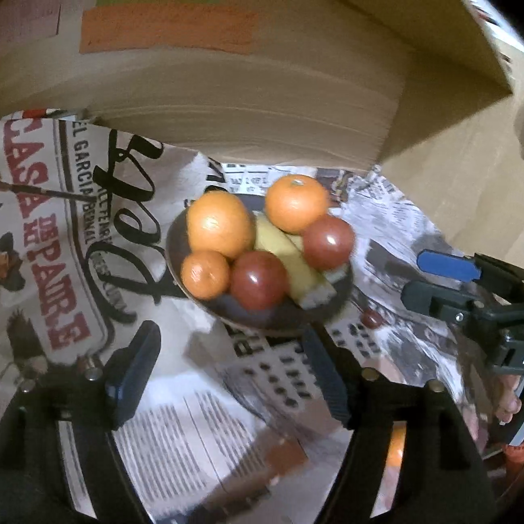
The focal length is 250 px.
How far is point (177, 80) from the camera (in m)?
0.237
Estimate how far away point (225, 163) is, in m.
0.345
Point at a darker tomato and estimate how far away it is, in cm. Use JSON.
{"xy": [259, 279], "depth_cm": 18.1}
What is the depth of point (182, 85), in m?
0.244
